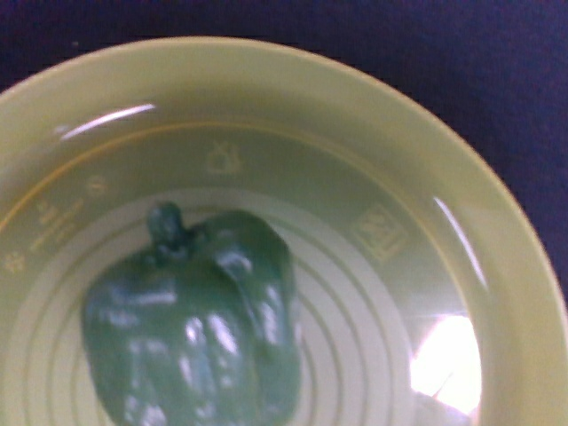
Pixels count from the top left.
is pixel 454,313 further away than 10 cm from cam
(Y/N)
Y

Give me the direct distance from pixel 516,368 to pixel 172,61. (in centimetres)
Measured in 3D, the distance from pixel 516,368 to pixel 172,61 is 11.9 cm.

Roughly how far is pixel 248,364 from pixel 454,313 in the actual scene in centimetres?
Pixel 454,313 lies at a distance from pixel 248,364 of about 6.7 cm.

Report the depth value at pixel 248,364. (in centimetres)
The z-distance from the camera to pixel 248,364 is 11.1 cm.

